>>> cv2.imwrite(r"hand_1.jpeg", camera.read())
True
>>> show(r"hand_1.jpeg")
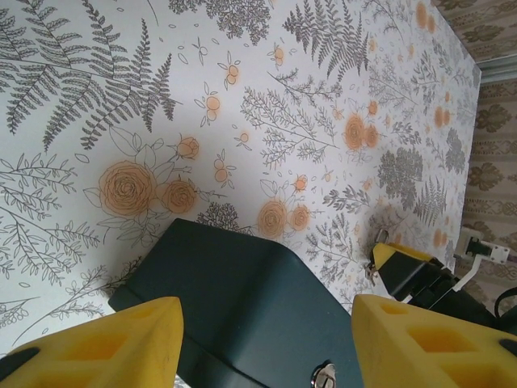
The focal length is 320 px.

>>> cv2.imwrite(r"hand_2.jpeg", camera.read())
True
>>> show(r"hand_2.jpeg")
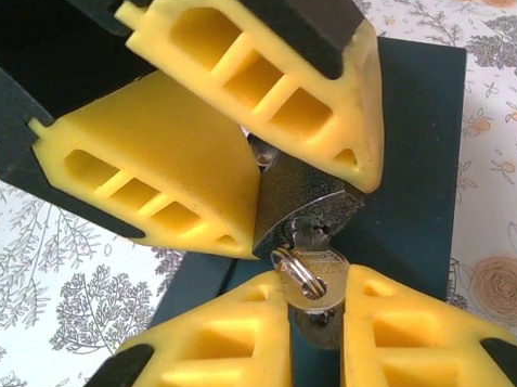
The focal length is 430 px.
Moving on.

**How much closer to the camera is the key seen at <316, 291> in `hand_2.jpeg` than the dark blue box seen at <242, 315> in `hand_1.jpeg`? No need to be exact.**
2 in.

